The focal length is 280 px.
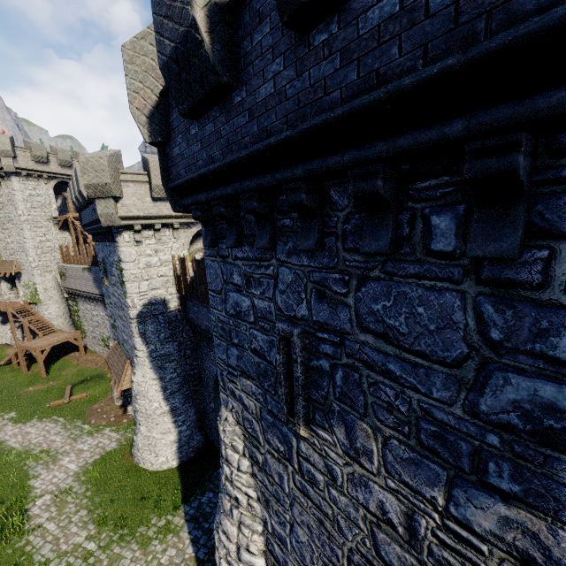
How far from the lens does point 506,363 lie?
233 cm

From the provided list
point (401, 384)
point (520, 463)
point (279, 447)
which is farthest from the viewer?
point (279, 447)

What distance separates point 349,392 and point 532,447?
72.7 inches

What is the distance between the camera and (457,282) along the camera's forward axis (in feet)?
8.23

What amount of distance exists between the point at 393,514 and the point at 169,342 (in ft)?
49.9

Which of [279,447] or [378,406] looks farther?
[279,447]

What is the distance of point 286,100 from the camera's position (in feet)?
10.0

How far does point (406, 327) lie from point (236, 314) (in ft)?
11.9

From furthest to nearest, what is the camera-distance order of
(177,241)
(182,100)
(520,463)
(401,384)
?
(177,241), (182,100), (401,384), (520,463)

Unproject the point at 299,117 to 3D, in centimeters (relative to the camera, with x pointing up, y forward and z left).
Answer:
(174, 296, -17)

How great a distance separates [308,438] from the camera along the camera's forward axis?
15.1ft

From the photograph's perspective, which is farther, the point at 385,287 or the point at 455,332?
the point at 385,287

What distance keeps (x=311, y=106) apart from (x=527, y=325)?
270 centimetres

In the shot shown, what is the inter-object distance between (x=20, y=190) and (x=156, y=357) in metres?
28.2

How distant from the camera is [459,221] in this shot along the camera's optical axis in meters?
2.42

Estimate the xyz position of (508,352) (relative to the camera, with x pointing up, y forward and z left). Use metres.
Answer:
(-0.57, 2.31, -1.83)

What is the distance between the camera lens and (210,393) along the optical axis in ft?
56.1

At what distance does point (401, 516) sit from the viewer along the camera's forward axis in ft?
11.3

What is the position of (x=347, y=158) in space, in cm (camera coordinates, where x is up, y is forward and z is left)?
(117, 268, -61)

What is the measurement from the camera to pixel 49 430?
66.9 ft

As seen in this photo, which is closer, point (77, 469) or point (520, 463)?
point (520, 463)

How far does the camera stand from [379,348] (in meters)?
3.26

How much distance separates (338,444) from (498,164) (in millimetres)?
3875
